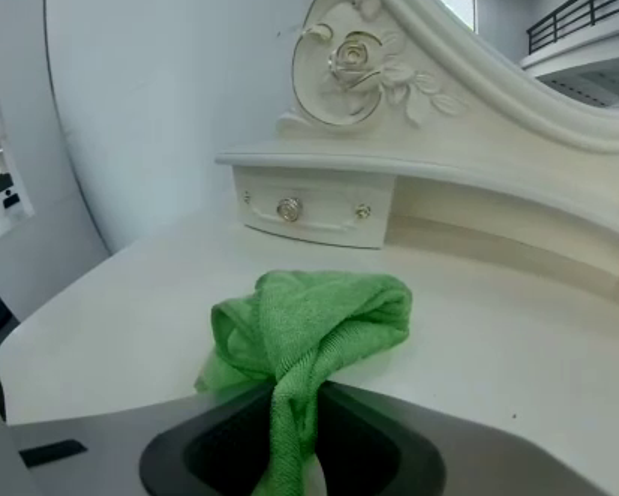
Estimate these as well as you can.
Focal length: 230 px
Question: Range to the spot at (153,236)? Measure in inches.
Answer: ~10.9 inches

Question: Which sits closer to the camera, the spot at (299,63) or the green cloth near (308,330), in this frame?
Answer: The green cloth near (308,330)

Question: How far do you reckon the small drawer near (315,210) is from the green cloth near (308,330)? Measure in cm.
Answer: ~13.6 centimeters

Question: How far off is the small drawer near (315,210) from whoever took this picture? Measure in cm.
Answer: ~21.6 centimeters

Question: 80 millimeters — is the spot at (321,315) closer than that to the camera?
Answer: No

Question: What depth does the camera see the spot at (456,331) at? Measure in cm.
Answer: ~13.6 centimeters

